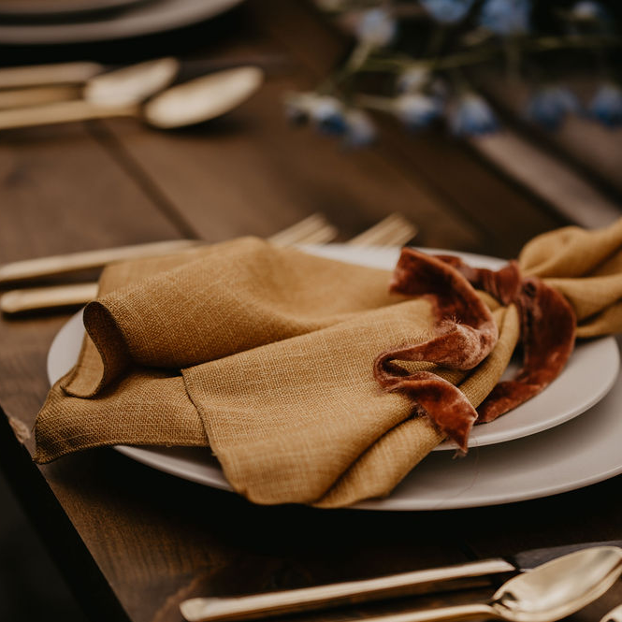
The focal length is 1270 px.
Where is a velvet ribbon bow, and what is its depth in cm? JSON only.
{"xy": [475, 338], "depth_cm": 52.5}
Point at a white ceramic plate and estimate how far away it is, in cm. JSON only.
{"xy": [528, 457], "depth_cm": 51.8}
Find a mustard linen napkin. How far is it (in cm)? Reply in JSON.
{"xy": [321, 350], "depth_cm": 52.3}
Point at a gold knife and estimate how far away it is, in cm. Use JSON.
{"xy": [454, 578], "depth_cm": 47.1}
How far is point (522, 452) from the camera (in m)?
0.52
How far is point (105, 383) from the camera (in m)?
0.51
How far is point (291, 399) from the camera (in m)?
0.51
